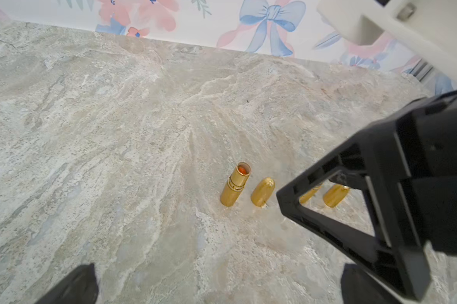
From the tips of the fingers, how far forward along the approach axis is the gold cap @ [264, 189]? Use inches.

7

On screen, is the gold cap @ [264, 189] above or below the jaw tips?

above

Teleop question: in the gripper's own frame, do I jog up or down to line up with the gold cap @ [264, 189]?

down

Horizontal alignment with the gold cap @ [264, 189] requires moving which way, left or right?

right

